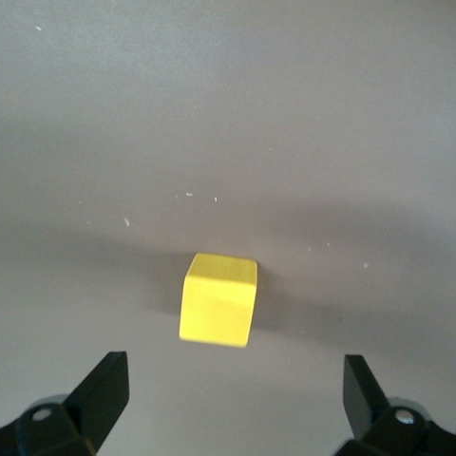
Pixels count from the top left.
Is the gripper currently to the right of the yellow block, so that it must move left? Yes.
How far must the jaws travel forward to reach the level of the yellow block? Give it in millimetres. 87 mm.
